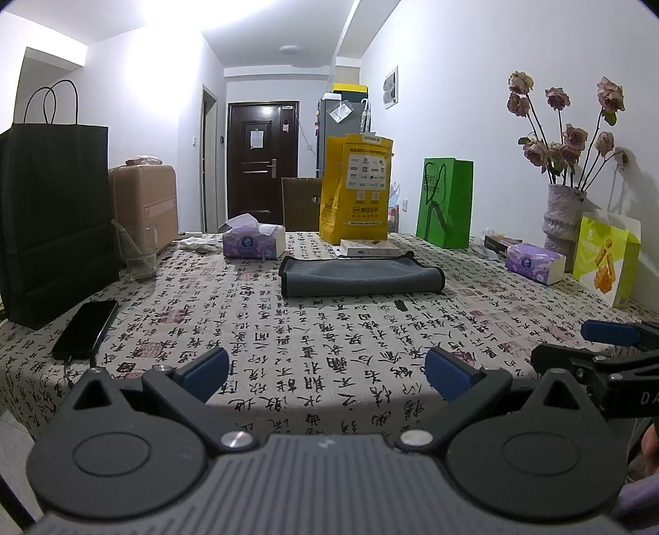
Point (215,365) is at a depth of 121 millimetres.
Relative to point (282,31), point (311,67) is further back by 1267 millimetres.
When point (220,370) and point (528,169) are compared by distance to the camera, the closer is point (220,370).
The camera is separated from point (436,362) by 121 millimetres.
